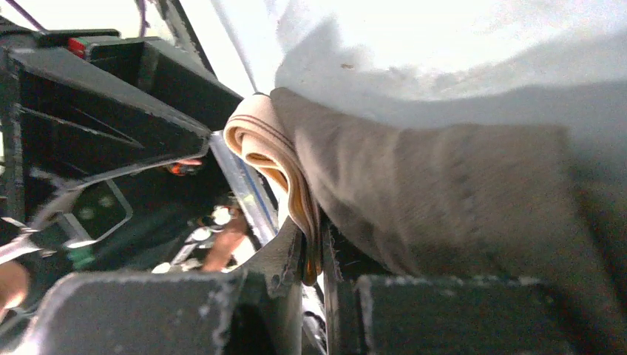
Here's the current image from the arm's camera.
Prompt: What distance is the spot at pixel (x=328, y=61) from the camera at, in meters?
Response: 0.092 meters

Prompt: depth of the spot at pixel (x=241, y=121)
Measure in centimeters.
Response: 12.5 centimeters

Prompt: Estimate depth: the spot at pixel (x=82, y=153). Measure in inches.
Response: 6.3 inches

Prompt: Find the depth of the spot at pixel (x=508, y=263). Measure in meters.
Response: 0.060 meters

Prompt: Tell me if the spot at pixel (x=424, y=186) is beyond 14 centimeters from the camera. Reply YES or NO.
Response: NO

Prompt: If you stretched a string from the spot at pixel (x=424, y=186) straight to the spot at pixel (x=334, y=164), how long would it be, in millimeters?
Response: 31 millimeters

